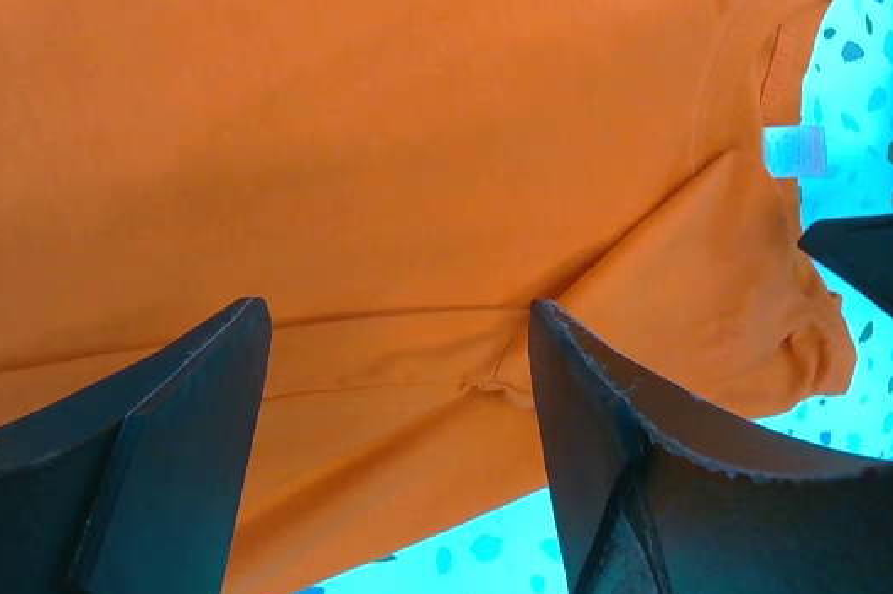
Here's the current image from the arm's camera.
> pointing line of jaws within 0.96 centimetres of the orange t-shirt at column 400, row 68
no
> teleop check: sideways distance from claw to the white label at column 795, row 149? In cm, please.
right 18.9 centimetres
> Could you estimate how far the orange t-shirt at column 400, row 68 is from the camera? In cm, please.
roughly 24.4 centimetres
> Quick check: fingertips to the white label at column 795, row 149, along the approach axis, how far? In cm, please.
roughly 15.4 centimetres
